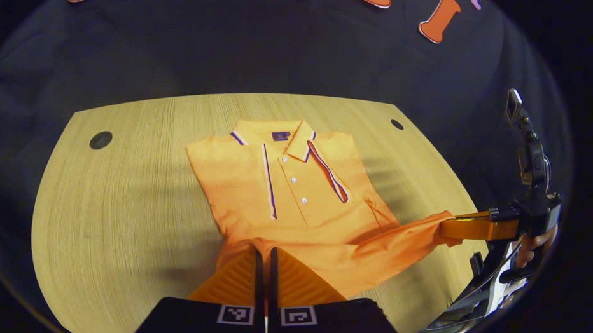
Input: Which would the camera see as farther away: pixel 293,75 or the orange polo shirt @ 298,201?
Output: pixel 293,75
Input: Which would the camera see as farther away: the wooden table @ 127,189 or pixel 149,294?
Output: the wooden table @ 127,189
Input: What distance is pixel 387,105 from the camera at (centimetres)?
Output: 73.8 cm
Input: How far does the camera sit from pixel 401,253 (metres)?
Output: 0.216 m
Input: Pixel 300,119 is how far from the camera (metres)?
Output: 0.489 m
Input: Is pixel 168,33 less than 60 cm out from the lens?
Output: yep
